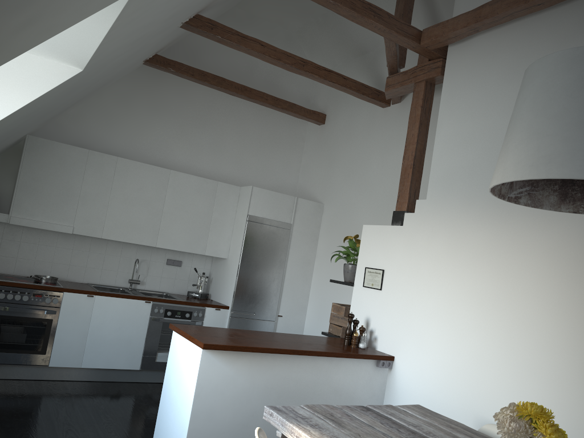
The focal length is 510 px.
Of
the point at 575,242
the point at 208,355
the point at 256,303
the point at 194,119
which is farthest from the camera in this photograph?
the point at 194,119

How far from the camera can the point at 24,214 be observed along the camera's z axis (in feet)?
16.6

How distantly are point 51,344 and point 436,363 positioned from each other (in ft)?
11.9

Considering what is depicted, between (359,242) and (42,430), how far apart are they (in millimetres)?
3176

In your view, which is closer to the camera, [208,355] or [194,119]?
[208,355]

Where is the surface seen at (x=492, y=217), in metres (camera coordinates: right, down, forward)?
(1.42, -0.01, 3.59)

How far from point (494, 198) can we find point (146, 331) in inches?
148

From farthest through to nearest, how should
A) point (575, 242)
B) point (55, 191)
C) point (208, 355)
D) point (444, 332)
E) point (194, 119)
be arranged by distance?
point (194, 119), point (55, 191), point (444, 332), point (208, 355), point (575, 242)

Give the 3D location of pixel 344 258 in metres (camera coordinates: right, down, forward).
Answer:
(0.53, 0.39, 5.04)

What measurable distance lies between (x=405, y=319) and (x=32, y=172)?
390 centimetres

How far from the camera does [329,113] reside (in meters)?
6.89

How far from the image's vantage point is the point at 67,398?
4.54 m

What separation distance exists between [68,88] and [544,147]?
11.1 feet

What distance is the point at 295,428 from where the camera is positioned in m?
2.32

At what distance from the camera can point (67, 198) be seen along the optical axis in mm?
5268

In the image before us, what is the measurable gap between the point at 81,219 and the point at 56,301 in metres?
0.90

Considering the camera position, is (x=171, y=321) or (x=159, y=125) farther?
(x=159, y=125)

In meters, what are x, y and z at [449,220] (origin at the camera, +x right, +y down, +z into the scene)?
(1.22, 0.02, 3.92)

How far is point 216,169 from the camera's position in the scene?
661 centimetres

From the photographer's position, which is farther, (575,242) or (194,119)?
(194,119)

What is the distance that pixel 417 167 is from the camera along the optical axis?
446cm

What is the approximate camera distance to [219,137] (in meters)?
6.63

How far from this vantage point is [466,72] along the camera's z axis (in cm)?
406
